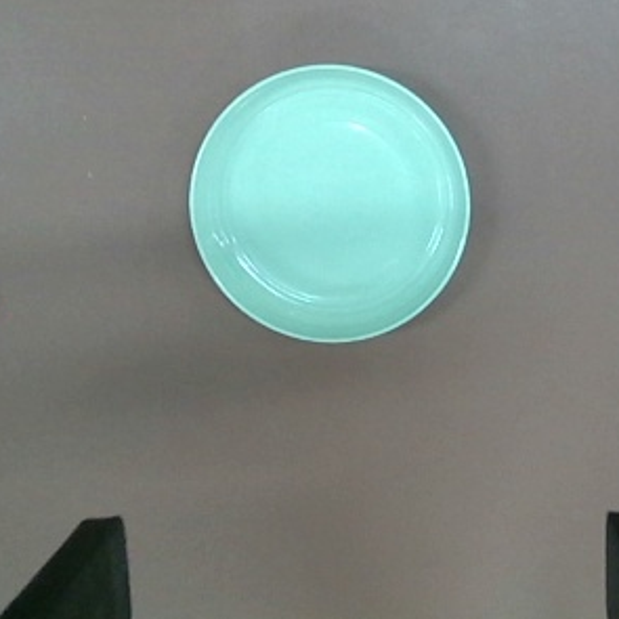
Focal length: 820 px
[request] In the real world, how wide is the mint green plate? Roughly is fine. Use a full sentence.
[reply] Side to side, the width of the mint green plate is about 197mm.
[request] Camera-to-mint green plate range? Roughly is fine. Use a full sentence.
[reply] In camera coordinates, the mint green plate has a depth of 594mm.
